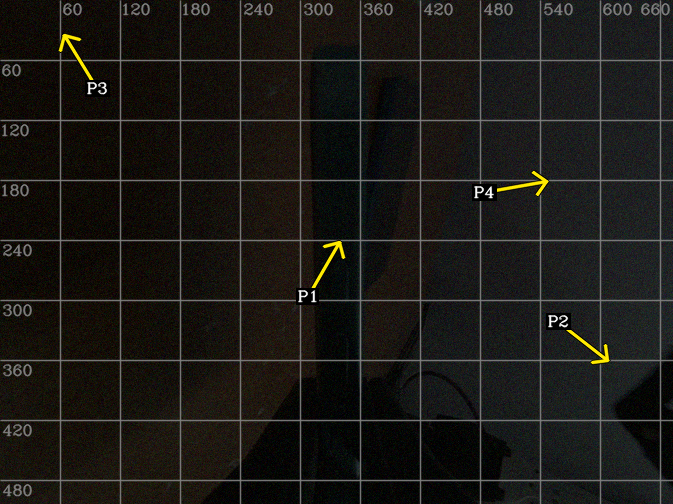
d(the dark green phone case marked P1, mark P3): 6.6 centimeters
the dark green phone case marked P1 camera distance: 6.5 centimeters
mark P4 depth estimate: 65.6 centimeters
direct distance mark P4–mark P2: 32.7 centimeters
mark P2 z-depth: 69.5 centimeters
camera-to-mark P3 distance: 7.7 centimeters
